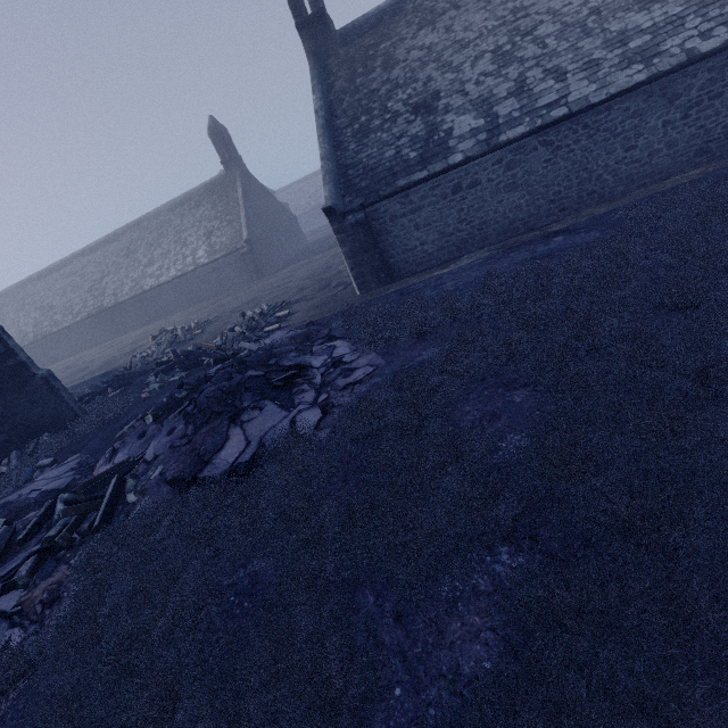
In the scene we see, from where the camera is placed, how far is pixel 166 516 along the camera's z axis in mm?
5637

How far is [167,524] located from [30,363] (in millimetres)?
10633

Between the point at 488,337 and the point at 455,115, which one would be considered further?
the point at 455,115

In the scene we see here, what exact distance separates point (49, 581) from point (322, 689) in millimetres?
5297

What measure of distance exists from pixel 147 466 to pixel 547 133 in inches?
556

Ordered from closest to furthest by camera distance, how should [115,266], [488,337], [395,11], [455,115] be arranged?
[488,337]
[455,115]
[395,11]
[115,266]

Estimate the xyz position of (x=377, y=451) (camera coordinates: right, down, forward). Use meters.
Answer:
(0.19, 1.24, 5.19)

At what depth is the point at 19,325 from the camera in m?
39.1

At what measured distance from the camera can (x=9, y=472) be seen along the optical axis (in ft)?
35.7

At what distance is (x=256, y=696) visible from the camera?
2.96 metres

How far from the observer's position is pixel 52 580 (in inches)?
223

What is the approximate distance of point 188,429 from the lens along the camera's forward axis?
821 centimetres

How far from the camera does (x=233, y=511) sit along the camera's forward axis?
5199 mm

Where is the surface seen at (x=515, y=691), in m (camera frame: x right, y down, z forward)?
(1.00, 2.14, 2.39)

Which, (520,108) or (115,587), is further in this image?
(520,108)

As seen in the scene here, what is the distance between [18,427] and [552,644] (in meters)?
16.1

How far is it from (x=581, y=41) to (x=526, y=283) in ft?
28.8

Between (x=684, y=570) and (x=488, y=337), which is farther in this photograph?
(x=488, y=337)

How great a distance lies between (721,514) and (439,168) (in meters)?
11.4

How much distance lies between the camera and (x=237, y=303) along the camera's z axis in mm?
24344

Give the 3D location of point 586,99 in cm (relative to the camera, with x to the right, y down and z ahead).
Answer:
(634, -754, 1038)

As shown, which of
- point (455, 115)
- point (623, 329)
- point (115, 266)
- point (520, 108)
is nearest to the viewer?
point (623, 329)

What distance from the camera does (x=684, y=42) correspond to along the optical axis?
980 cm
